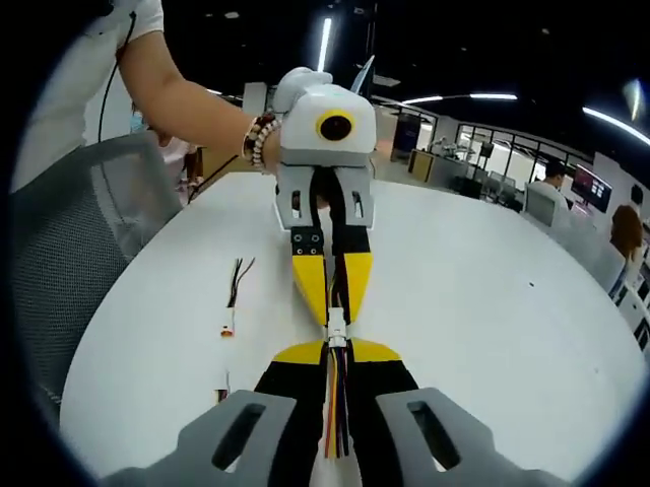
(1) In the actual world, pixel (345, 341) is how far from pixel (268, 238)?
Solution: 0.183 m
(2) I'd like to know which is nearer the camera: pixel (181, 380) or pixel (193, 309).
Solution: pixel (181, 380)
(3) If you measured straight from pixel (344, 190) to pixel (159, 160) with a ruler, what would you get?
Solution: 0.349 m
